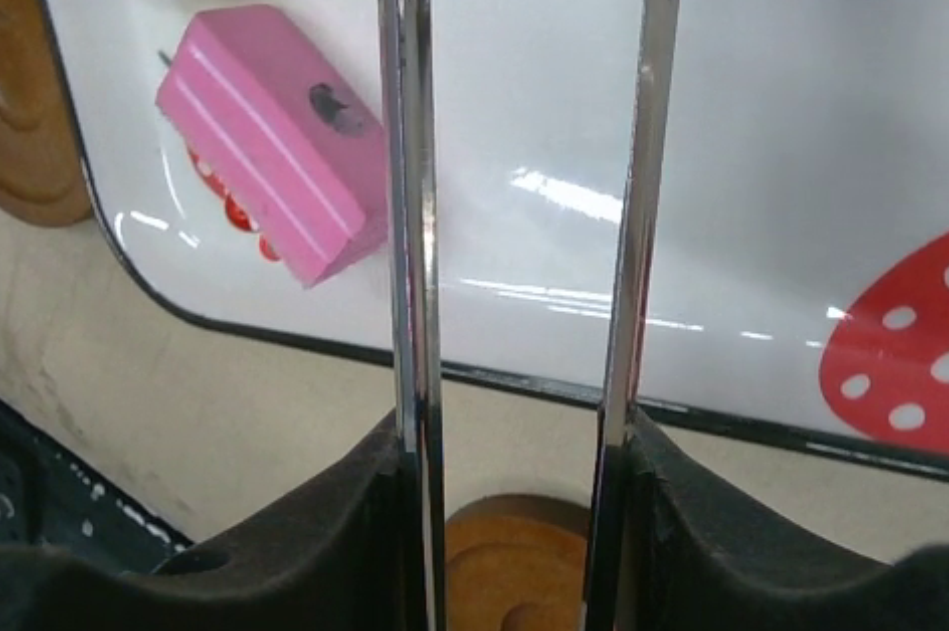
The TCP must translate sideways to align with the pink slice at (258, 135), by 0.063 m left.
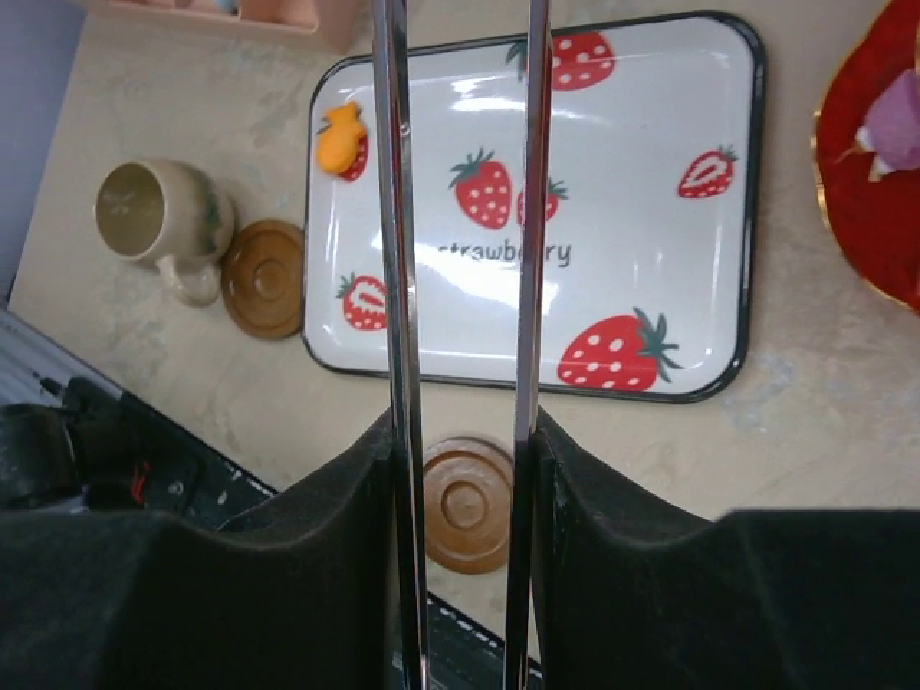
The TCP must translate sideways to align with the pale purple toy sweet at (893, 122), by 0.240 m right.
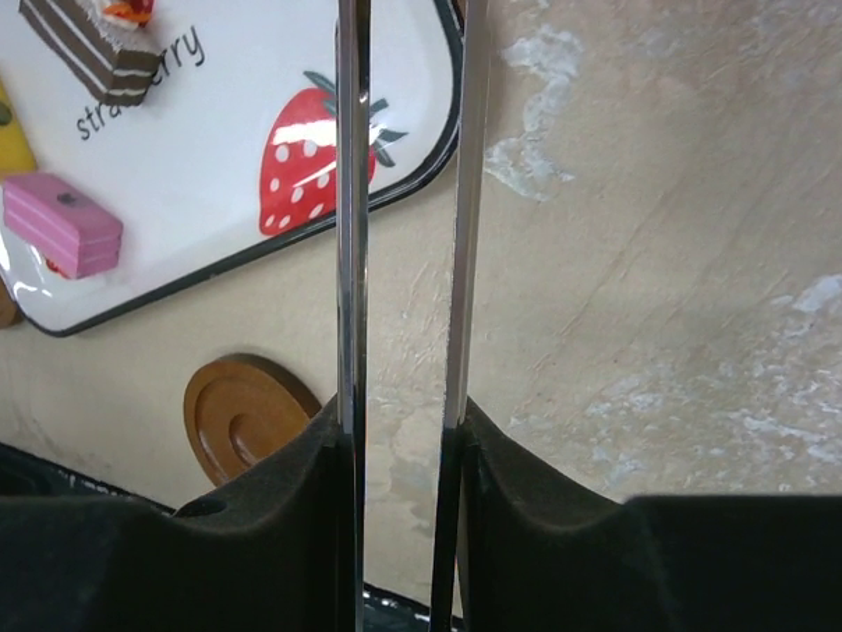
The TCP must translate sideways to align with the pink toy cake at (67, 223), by 0.185 m left.
